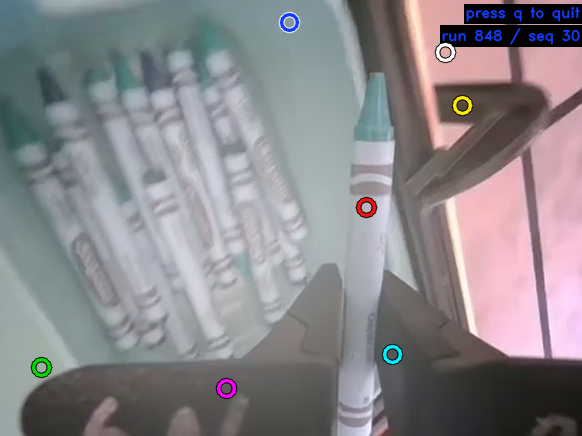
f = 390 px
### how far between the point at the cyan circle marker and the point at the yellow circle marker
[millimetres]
156

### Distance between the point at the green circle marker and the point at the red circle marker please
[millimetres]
116

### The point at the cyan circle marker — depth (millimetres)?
80

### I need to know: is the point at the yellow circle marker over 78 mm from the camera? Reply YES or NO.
YES

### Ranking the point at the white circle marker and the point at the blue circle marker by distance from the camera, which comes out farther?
point at the white circle marker

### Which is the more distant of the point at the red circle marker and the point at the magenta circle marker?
point at the red circle marker

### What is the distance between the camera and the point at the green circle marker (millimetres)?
128

